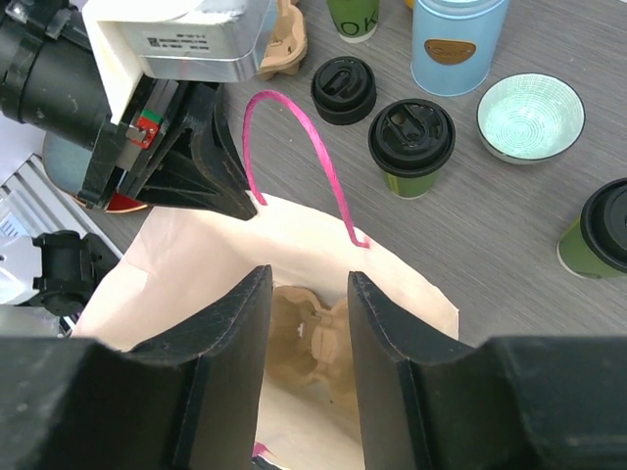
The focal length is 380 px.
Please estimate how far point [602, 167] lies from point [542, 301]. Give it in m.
0.179m.
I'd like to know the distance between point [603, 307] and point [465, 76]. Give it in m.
0.314m.
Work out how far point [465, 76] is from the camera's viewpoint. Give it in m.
0.484m.
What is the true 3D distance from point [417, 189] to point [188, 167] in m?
0.300m.
